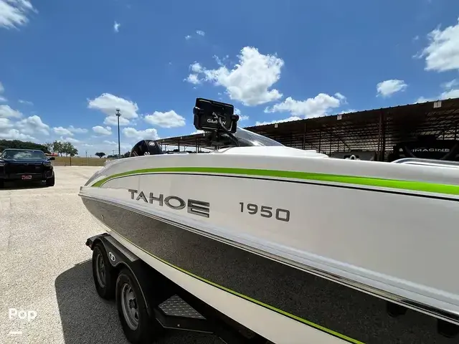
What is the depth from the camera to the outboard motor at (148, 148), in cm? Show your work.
Edge pixels: (129, 155), (163, 152)
Actual size across the line of sight ≈ 37.6 cm
Size in the image = √((163 - 129)² + (155 - 152)²) = 34 px
Focal length ≈ 260 px
Distance from the camera = focal length · actual size / size in the image = 260 · 37.6 / 34 = 287.5 cm
